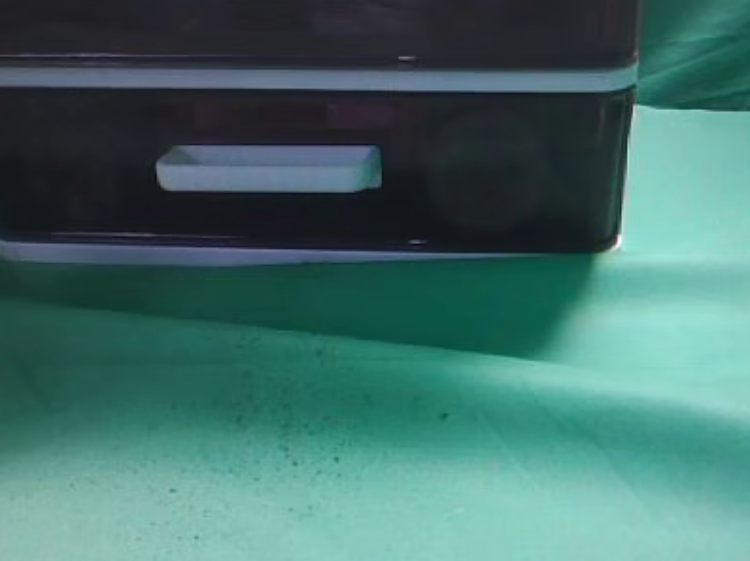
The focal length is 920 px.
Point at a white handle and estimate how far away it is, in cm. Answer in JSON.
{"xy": [199, 167], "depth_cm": 39.5}
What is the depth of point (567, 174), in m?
0.415
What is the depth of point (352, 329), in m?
0.391
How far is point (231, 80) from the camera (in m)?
0.387
